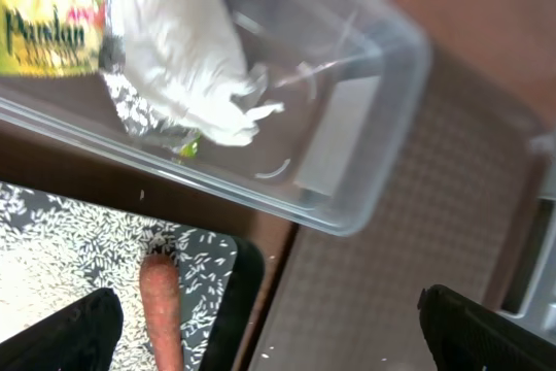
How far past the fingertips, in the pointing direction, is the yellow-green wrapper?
about 144 mm
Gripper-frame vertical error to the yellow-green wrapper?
up by 66 mm
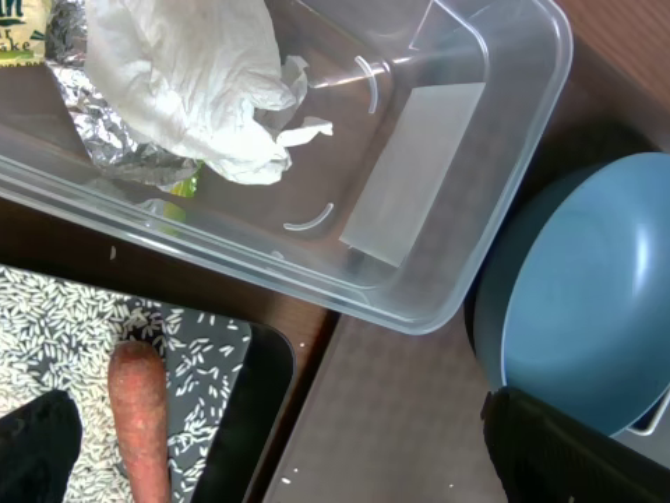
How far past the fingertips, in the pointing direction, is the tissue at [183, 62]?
about 95 mm
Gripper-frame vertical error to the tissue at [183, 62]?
up by 63 mm
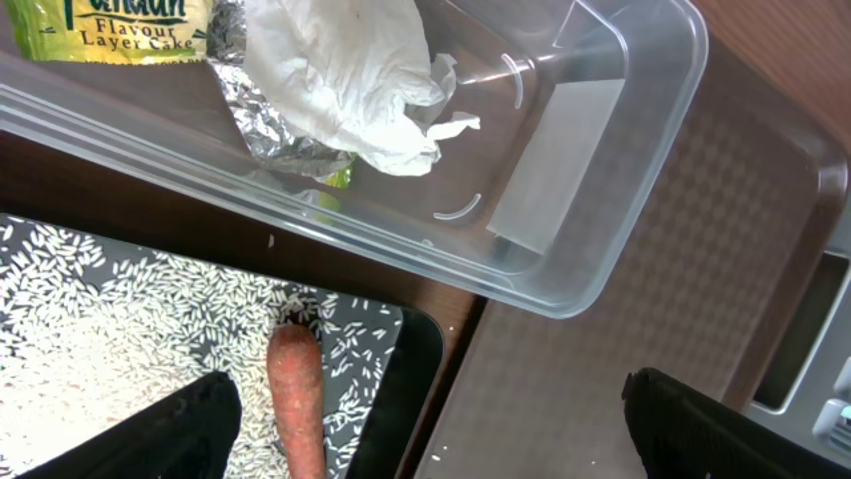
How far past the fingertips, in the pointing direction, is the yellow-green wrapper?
about 118 mm
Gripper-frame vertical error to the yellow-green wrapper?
up by 72 mm
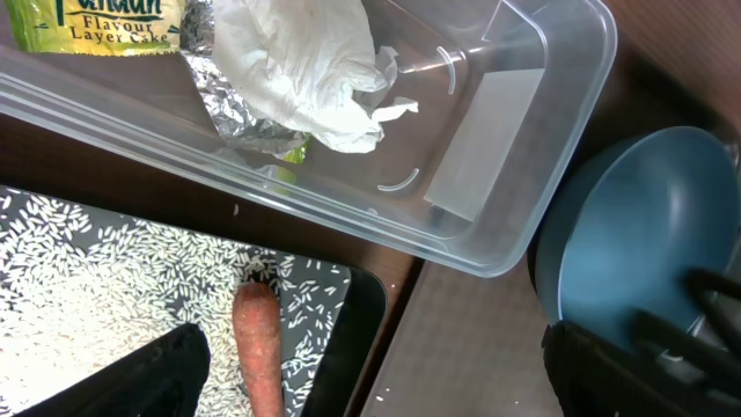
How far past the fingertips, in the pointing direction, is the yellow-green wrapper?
about 120 mm
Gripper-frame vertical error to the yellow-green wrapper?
up by 72 mm
